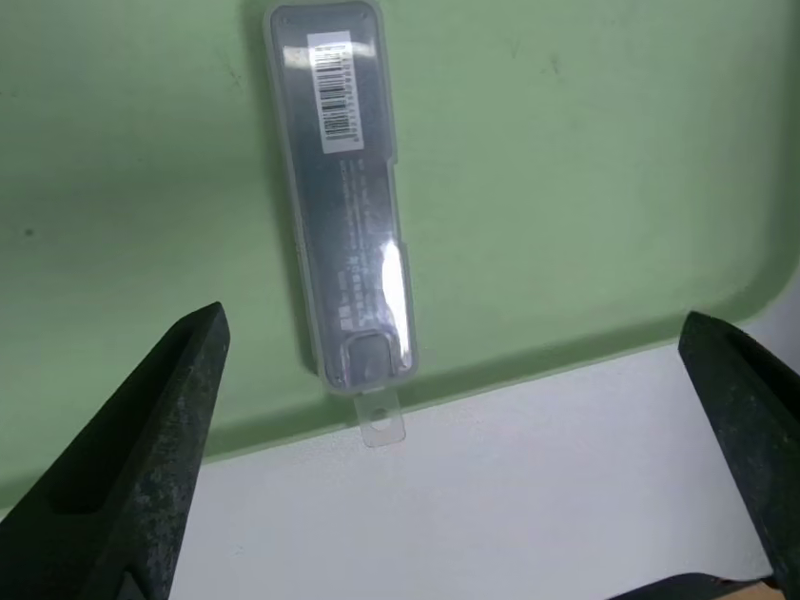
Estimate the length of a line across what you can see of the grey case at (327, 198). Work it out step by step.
True size ~ 3.3 cm
Opposite edges: (291, 203), (394, 191)
Apparent size = sqrt((394 - 291)**2 + (203 - 191)**2) = 104 px
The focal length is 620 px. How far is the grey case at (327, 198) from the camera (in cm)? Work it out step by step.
Distance = focal length * true size / apparent size = 620 * 3.3 / 104 = 19.7 cm
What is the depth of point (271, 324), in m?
0.217
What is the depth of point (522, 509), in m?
0.280
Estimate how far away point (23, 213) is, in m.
0.185
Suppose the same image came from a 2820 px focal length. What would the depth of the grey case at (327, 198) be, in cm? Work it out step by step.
Distance = focal length * true size / apparent size = 2820 * 3.3 / 104 = 89.5 cm
